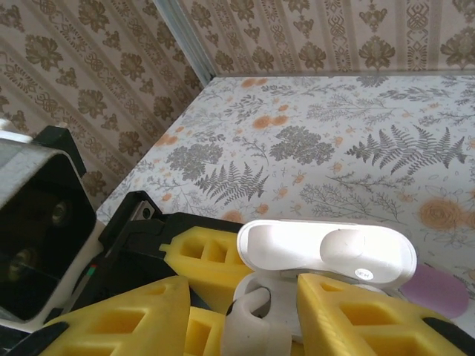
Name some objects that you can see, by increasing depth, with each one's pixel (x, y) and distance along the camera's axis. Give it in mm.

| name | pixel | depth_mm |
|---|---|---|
| white earbud charging case | [377, 257] | 96 |
| purple round object | [439, 291] | 282 |

